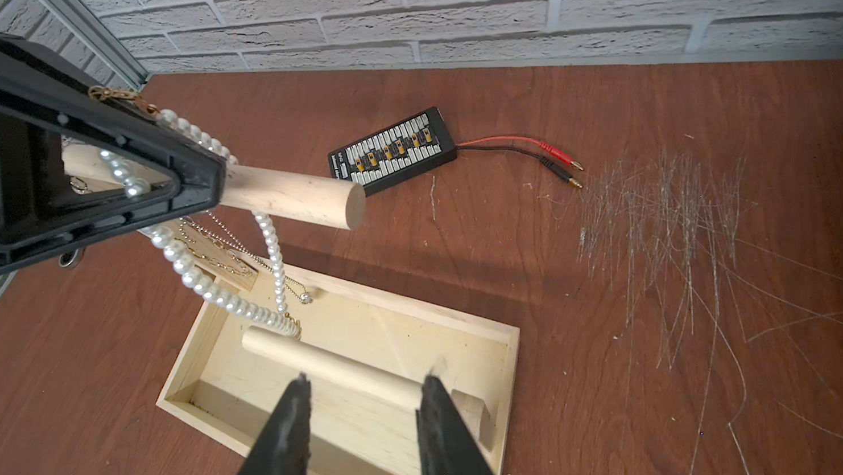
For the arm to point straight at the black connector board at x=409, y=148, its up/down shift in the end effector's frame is 73 millimetres down.
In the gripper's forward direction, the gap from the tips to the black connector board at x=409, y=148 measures 344 millimetres.
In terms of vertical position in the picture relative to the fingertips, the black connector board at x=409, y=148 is further up.
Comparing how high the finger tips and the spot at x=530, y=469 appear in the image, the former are higher.
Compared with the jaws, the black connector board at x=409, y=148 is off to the right.
